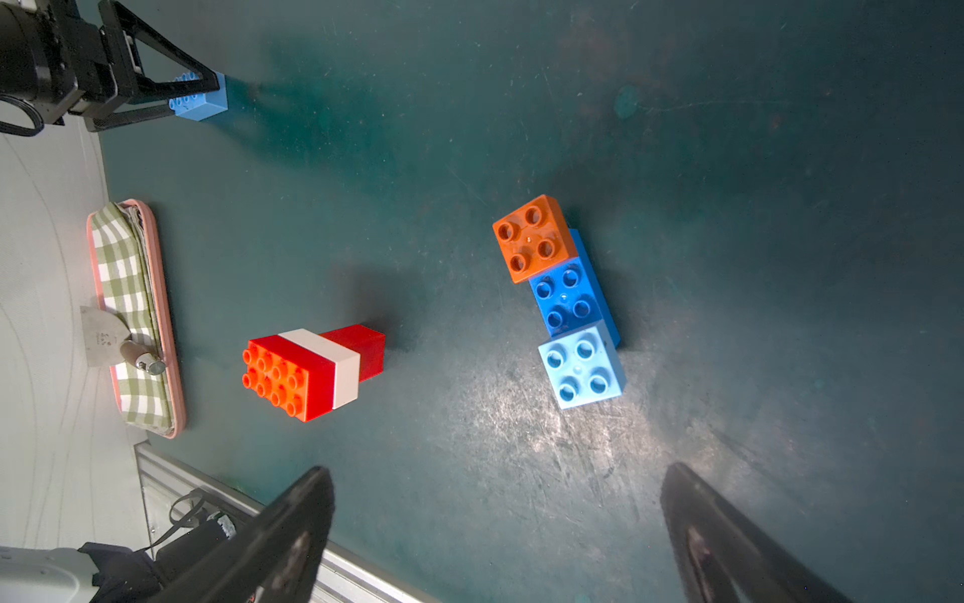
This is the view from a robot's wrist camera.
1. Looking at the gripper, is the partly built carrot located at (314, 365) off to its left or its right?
I'm going with left.
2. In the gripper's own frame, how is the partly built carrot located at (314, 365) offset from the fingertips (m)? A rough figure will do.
Go 0.11 m to the left, 0.04 m down and 0.11 m forward.
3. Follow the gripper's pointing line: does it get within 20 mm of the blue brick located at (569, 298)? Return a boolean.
false
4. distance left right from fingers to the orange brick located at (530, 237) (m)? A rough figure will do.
Estimate: 0.02 m to the right.
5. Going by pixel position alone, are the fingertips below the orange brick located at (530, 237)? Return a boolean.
True.
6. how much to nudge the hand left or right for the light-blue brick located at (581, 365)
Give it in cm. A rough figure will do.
5 cm to the right, more or less.
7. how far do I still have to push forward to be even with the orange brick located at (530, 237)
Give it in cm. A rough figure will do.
10 cm more.
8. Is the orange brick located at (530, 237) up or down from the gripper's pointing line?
To aim directly at the orange brick located at (530, 237), the end effector must shift, in its own frame, up.
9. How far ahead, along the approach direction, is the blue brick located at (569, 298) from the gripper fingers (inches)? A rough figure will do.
About 4 in, forward only.
